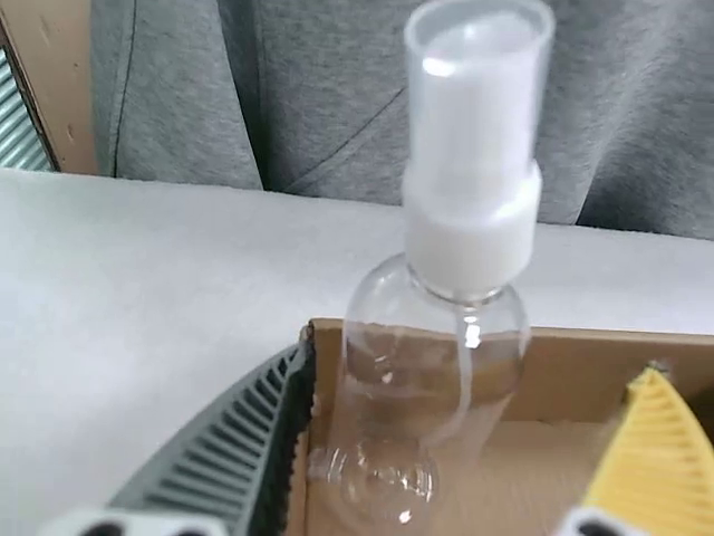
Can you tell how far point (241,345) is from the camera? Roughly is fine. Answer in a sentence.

Point (241,345) sits about 20 cm away.

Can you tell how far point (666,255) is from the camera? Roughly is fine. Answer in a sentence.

Point (666,255) sits about 28 cm away.

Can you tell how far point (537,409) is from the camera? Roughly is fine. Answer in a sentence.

Point (537,409) sits about 18 cm away.

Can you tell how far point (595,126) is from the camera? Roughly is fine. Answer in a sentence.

Point (595,126) sits about 23 cm away.

